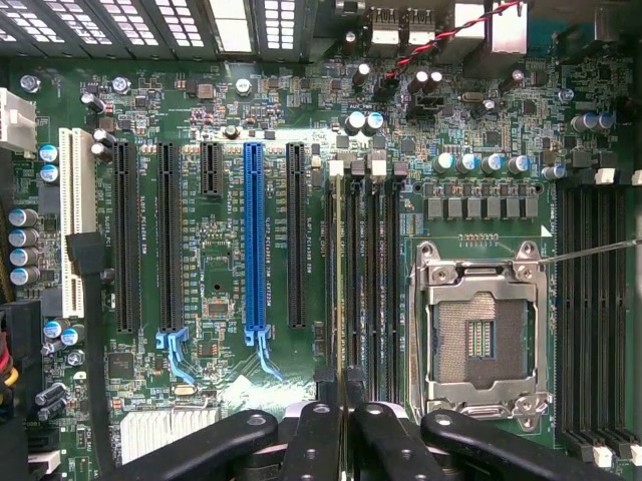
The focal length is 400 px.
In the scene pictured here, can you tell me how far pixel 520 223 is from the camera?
21.0cm

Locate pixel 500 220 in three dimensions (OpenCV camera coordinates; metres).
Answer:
(0.096, -0.013, 0.209)

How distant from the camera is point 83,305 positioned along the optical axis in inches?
6.99

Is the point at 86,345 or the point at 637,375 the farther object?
the point at 637,375

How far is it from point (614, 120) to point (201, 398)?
0.265 m

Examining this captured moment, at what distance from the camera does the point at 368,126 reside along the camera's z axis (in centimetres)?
19.6

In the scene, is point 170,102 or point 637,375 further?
point 637,375

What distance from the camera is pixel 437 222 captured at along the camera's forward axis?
20.6cm

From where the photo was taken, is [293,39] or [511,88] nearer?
[293,39]

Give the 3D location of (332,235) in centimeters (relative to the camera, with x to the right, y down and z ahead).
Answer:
(0.6, -0.5, 19.9)

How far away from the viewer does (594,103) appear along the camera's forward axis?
0.214 m

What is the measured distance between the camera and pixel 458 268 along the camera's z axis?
20.4 centimetres

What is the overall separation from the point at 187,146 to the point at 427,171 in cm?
12.3

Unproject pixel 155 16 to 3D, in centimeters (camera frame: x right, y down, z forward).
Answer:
(-6.6, -9.2, 15.7)

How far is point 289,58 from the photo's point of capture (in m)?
0.195

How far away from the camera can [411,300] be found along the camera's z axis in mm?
204

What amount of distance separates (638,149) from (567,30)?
7.7 centimetres

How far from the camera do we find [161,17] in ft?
0.517

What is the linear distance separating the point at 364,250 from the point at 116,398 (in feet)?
0.470

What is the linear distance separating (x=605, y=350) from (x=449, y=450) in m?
0.176

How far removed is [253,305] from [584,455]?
7.19 inches
